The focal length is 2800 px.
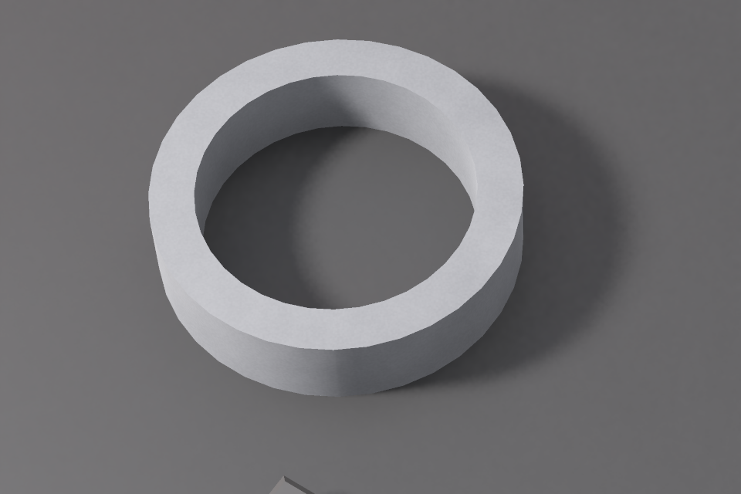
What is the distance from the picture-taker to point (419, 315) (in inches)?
28.62

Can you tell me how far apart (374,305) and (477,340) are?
0.036m

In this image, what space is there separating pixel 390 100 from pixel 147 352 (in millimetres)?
98

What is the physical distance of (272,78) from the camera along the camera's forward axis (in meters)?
0.771

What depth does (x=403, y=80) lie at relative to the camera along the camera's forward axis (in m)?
0.769

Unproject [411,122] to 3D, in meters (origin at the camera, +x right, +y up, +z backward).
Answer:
(0.011, 0.035, -0.779)

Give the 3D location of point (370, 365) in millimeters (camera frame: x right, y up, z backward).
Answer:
(0, -31, -730)

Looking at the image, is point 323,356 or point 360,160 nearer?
point 323,356

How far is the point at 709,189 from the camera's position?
0.773m

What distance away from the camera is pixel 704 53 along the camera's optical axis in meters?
0.799

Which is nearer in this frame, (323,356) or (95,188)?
(323,356)

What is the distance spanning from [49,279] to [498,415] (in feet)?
0.427

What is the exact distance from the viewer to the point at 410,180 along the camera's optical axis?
780mm

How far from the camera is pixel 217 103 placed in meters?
0.767

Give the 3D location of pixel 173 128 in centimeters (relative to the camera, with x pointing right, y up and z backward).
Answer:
(-5.4, 3.2, -76.3)

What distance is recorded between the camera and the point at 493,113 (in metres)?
0.761

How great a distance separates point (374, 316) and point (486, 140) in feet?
0.207

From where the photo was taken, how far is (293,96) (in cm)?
77.6

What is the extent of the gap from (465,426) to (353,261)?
0.060 metres

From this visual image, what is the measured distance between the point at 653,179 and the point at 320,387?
0.372ft
